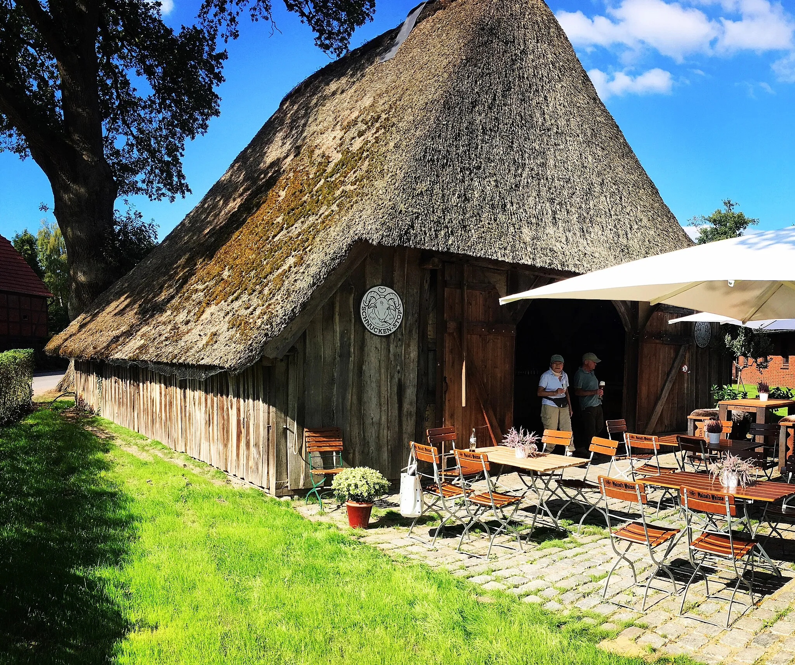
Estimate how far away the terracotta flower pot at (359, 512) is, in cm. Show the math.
Endpoints: (359, 502), (359, 527)
True size ≈ 26.1 cm
Size in the image = 527 - 502 = 25 px
Focal length ≈ 610 px
Depth = focal length × true size / size in the image = 610 × 26.1 / 25 = 636.8 cm
